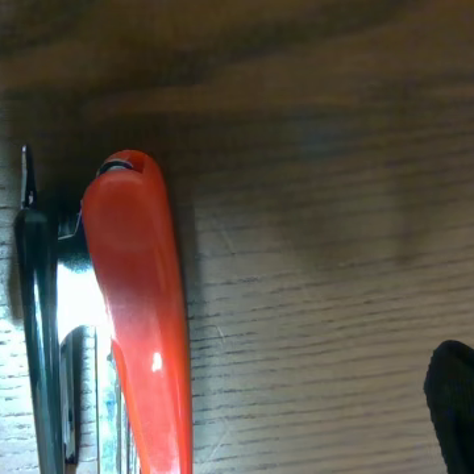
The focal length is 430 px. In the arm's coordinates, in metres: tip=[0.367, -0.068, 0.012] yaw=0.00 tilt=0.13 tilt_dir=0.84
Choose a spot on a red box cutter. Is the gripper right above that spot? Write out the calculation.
Red box cutter: pixel (103, 269)
Going straight down, the gripper lands at: (189, 384)
Gap right in the image ≈ -0.017 m
Gap up in the image ≈ 0.030 m
Image right, in the arm's axes = (cos(yaw), sin(yaw)) = (cos(0.00), sin(0.00)) = (1.000, 0.000)
Image up, in the arm's axes = (-sin(yaw), cos(yaw)) = (0.000, 1.000)
Move = gap right * image right + gap up * image up = -0.017 * (1.000, 0.000) + 0.030 * (0.000, 1.000) = (-0.017, 0.030) m
Goal = tip + move = (0.367, -0.068) + (-0.017, 0.030) = (0.350, -0.038) m
Length of the move = sqrt((-0.017)^2 + 0.030^2) = 0.034 m
Lined up (within 0.02 m)? 0.034 >= 0.02, so no
